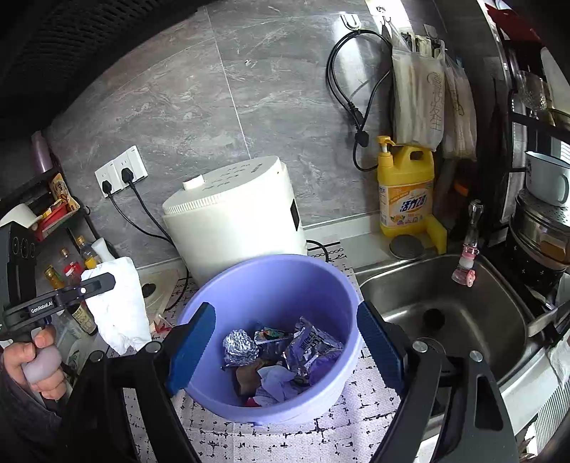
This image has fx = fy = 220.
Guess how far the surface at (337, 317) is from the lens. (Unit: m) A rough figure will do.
0.24 m.
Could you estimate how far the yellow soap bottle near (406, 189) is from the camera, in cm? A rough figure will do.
41 cm.
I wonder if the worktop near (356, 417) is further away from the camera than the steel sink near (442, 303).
No.
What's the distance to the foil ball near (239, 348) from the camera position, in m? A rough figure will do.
0.26 m.
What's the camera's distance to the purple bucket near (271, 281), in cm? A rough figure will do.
28 cm.
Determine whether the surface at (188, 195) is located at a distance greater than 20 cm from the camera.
Yes.
